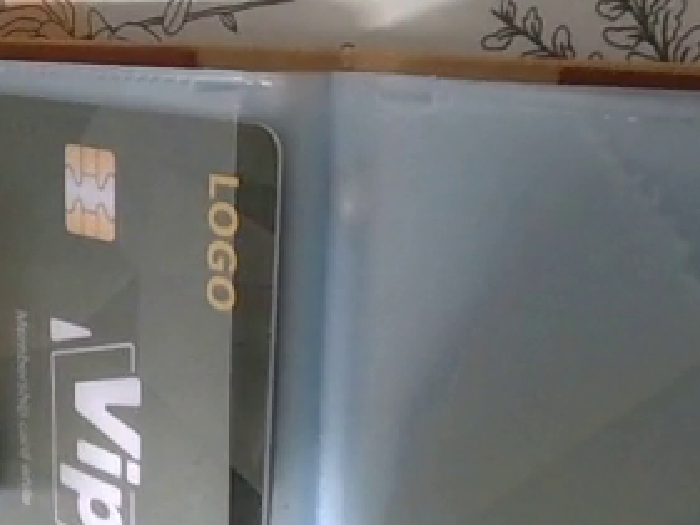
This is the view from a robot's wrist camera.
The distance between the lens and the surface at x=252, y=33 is 11 centimeters.
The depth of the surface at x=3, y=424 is 13 centimeters.
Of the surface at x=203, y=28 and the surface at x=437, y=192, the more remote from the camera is the surface at x=203, y=28.
